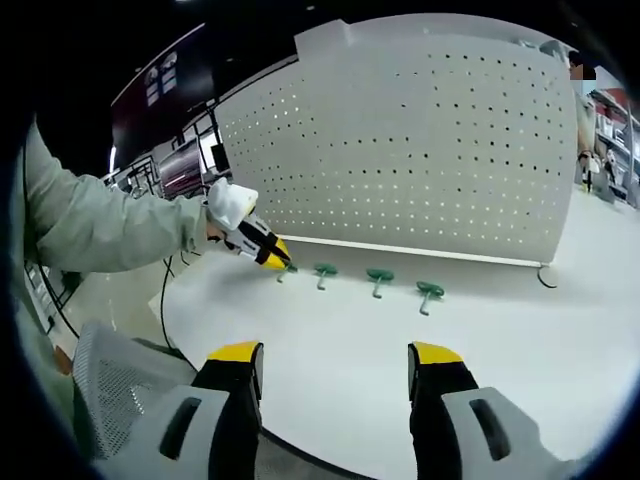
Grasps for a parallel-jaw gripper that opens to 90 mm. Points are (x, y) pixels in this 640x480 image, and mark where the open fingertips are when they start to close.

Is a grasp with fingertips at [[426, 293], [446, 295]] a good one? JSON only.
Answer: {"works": false, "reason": "finger_hits_object"}

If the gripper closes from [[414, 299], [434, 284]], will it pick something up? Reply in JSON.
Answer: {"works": true}

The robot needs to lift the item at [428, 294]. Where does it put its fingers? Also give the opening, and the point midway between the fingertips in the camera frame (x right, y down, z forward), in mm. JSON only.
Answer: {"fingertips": [[426, 278], [437, 309]], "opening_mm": 64, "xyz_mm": [145, 68, 278]}

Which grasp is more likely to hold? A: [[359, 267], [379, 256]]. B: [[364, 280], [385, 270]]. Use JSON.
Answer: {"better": "B", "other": "misses"}

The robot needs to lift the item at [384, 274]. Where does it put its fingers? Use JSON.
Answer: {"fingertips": [[362, 286], [386, 266]]}

